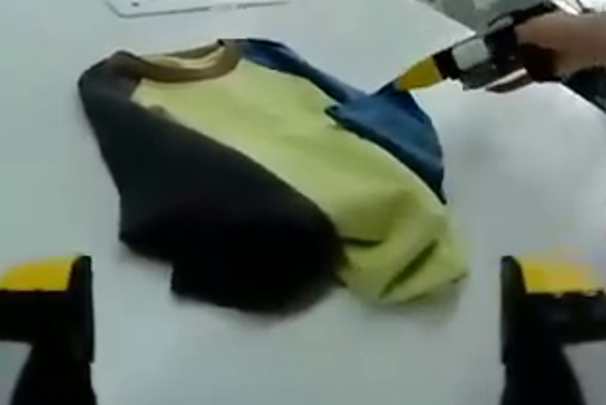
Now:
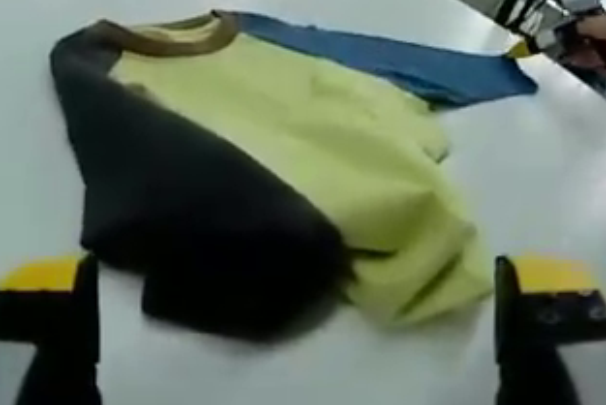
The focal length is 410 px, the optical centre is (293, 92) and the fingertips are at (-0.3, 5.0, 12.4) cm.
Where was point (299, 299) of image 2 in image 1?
[299, 280]
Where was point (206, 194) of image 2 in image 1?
[220, 194]
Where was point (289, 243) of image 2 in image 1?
[292, 233]
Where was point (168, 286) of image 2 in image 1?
[190, 270]
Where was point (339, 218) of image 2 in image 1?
[333, 212]
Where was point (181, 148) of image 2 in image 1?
[196, 158]
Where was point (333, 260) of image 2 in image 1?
[328, 248]
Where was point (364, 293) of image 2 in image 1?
[354, 275]
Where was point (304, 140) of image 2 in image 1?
[301, 149]
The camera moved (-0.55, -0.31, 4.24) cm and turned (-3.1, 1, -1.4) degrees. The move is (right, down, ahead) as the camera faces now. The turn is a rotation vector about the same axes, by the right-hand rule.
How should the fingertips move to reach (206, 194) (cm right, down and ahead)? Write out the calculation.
Match in image 1: (220, 194)
Lens distortion: small
Without the rotation = (220, 194) rotated by (3.1, -1, 1.4) degrees = (211, 169)
Parallax in y = 169 - 194 = -25 px
Pixels from centre = 169 - 92 = 77 px
Depth = (focal length × move down - pixels from centre × move ahead) / parallax = (410 × (-0.31) - 77 × 4.24) / (-25) = (-127.1 - 326.48) / (-25) = -453.58 / (-25) = 18.1 cm
Right of the camera ≈ -4.0 cm
Down from the camera ≈ 4.7 cm
Offset = (right, down, depth) - fingertips = (-4.0, 4.7, 18.1) - (-0.3, 5.0, 12.4) = (-3.7, -0.3, 5.7) cm
Between the fingers? no
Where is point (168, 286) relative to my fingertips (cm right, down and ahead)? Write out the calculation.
Match in image 1: (190, 270)
Lens distortion: too large to triangulate
Depth by eye ≈ 15.7 cm
Right of the camera ≈ -5.4 cm
Down from the camera ≈ 8.4 cm
Offset = (right, down, depth) - fingertips = (-5.4, 8.4, 15.7) - (-0.3, 5.0, 12.4) = (-5.1, 3.4, 3.3) cm
Between the fingers? no
